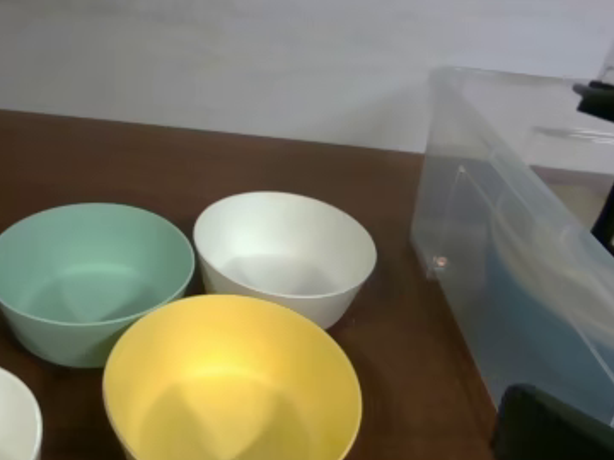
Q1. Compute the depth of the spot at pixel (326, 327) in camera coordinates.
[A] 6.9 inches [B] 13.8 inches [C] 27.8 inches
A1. B

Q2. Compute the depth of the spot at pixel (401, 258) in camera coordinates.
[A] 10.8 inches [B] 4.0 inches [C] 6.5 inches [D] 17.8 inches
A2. D

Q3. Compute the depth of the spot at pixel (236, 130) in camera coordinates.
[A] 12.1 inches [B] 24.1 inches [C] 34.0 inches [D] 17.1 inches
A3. B

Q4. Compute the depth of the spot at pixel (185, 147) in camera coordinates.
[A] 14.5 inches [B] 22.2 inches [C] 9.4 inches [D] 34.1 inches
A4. B

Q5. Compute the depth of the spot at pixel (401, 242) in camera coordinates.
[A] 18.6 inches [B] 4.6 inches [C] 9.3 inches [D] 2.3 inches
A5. A

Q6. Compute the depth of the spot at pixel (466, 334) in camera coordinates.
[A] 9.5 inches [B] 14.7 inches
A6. B

